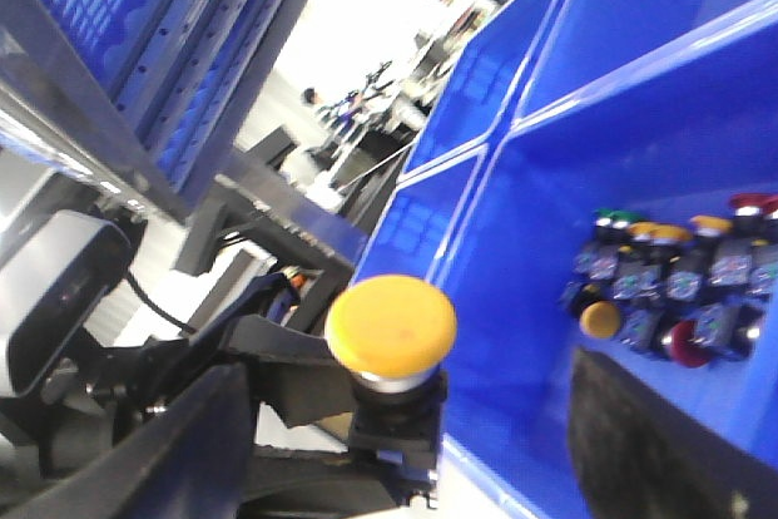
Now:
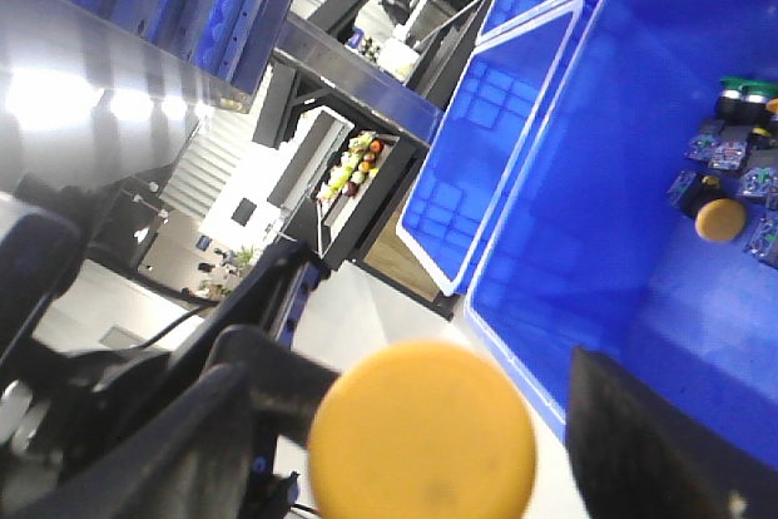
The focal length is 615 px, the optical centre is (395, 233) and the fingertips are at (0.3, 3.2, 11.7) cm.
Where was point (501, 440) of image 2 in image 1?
[438, 312]
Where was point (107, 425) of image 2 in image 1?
[152, 374]
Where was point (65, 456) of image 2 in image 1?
[127, 390]
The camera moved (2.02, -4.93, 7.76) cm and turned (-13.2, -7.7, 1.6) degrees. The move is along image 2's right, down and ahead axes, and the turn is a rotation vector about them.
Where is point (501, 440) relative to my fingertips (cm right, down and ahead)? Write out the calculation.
Match in image 1: (438, 312)
Lens distortion: small
Corrected for the turn = (438, 312) rotated by (13.2, 7.7, -1.6) degrees = (523, 167)
Shift in y = 167 - 440 = -273 px
Pixels from centre = 167 - 233 = -66 px
Depth = (focal length × move down - pixels from centre × move ahead) / shift = (615 × (-4.93) - (-66) × 7.76) / (-273) = (-3031.95 - (-512.16)) / (-273) = -2519.79 / (-273) = 9.2 cm
Right of the camera = (x - centre x) × depth / focal length = (501 - 395) × 9.2 / 615 = 1.6 cm
Down from the camera = (y - centre y) × depth / focal length = (440 - 233) × 9.2 / 615 = 3.1 cm
Offset = (right, down, depth) - fingertips = (1.6, 3.1, 9.2) - (0.3, 3.2, 11.7) = (1.3, -0.1, -2.5) cm
If I closed now, would that point be between the fingertips? yes
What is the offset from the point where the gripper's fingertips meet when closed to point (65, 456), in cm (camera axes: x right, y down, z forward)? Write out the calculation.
Match in image 1: (127, 390)
Lens distortion: small
Corrected for the turn = (127, 390) rotated by (13.2, 7.7, -1.6) degrees = (229, 247)
Shift in y = 247 - 456 = -209 px
Pixels from centre = 247 - 233 = 14 px
Depth = (focal length × move down - pixels from centre × move ahead) / shift = (615 × (-4.93) - 14 × 7.76) / (-209) = (-3031.95 - 108.64) / (-209) = -3140.59 / (-209) = 15.0 cm
Right of the camera ≈ -7.9 cm
Down from the camera ≈ 5.4 cm
Offset = (right, down, depth) - fingertips = (-7.9, 5.4, 15.0) - (0.3, 3.2, 11.7) = (-8.2, 2.2, 3.3) cm
If I closed now, would that point be between the fingertips? no
